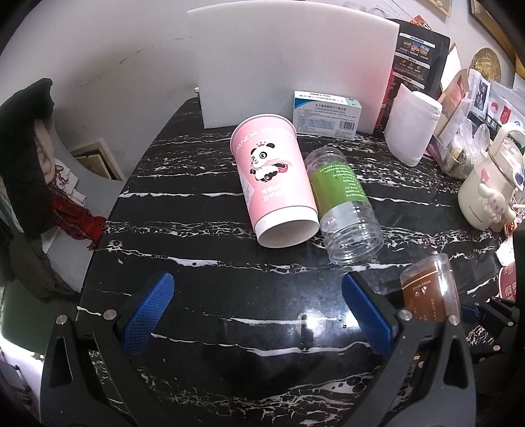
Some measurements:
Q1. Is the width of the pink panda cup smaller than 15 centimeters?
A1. yes

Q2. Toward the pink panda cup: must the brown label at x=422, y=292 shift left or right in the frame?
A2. left

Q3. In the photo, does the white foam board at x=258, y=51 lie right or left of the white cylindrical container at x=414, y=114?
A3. left

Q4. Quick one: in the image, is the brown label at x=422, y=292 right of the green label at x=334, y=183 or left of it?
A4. right

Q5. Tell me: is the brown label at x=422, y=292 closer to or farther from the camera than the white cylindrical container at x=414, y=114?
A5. closer

